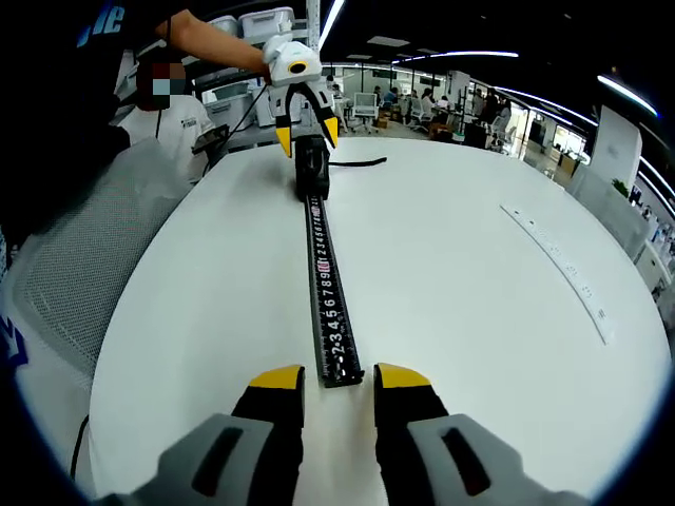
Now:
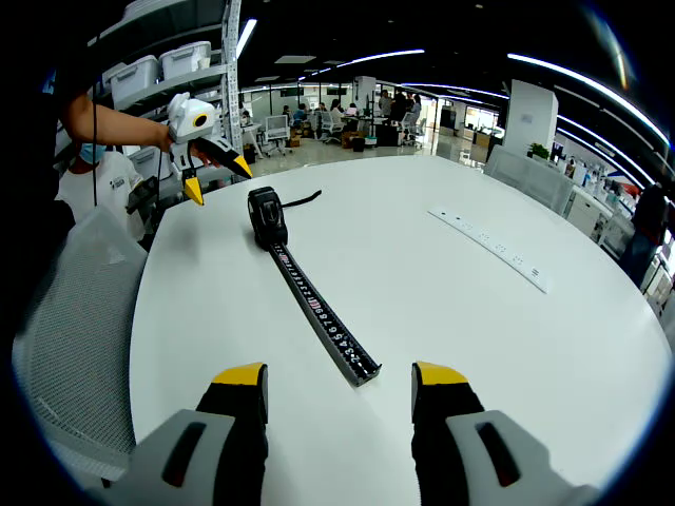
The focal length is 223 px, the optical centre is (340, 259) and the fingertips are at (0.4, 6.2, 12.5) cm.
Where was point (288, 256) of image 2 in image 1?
[321, 210]
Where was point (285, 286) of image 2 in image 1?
[304, 240]
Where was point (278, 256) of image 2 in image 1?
[310, 208]
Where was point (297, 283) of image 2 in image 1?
[316, 238]
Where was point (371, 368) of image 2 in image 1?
[351, 371]
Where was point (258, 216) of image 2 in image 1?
[299, 161]
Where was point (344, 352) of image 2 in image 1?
[328, 336]
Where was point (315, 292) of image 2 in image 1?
[331, 253]
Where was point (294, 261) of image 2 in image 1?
[325, 217]
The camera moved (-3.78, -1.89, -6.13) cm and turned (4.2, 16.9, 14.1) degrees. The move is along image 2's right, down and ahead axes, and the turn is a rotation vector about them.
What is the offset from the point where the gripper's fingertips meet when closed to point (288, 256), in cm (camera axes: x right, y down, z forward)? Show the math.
Match in image 1: (321, 210)
Lens distortion: small
Corrected for the turn = (321, 210) rotated by (-4.2, -16.9, -14.1) degrees = (242, 239)
Shift in x = 242 - 288 = -46 px
Pixels from centre = 242 - 340 = -98 px
Depth = (focal length * move right - pixels from centre * move ahead) / shift = (223 * (-3.78) - (-98) * (-6.13)) / (-46) = (-842.94 - 600.74) / (-46) = -1443.68 / (-46) = 31.4 cm
Right of the camera ~ -7.5 cm
Down from the camera ~ -0.5 cm
Offset = (right, down, depth) - fingertips = (-7.5, -0.5, 31.4) - (0.4, 6.2, 12.5) = (-7.9, -6.7, 18.9) cm
If I closed now, would that point be between the fingertips? no
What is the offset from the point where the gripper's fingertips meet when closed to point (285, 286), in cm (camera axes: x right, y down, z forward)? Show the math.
Match in image 1: (304, 240)
Lens distortion: small
Corrected for the turn = (304, 240) rotated by (-4.2, -16.9, -14.1) degrees = (230, 274)
Shift in x = 230 - 285 = -55 px
Pixels from centre = 230 - 340 = -110 px
Depth = (focal length * move right - pixels from centre * move ahead) / shift = (223 * (-3.78) - (-110) * (-6.13)) / (-55) = (-842.94 - 674.3) / (-55) = -1517.24 / (-55) = 27.6 cm
Right of the camera ~ -7.1 cm
Down from the camera ~ 3.3 cm
Offset = (right, down, depth) - fingertips = (-7.1, 3.3, 27.6) - (0.4, 6.2, 12.5) = (-7.5, -2.9, 15.1) cm
If I closed now, would that point be between the fingertips? no
